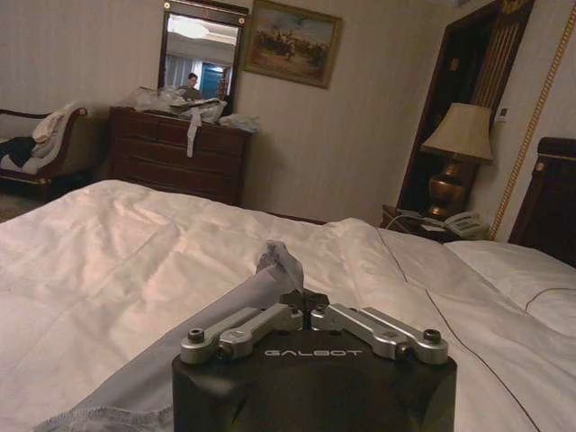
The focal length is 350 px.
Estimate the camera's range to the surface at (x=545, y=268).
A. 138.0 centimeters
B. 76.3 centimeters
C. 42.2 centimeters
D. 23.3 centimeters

A. 138.0 centimeters

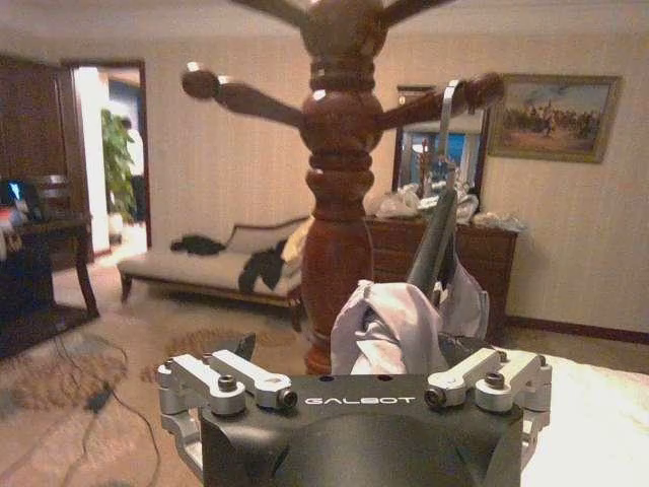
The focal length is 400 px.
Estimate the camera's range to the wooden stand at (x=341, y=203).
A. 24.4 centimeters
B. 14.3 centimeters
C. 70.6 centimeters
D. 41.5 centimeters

D. 41.5 centimeters

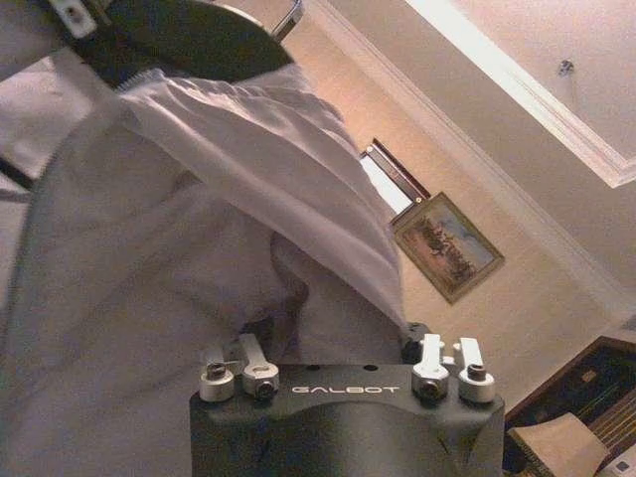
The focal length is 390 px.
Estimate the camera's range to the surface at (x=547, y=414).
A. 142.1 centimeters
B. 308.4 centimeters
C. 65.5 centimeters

B. 308.4 centimeters

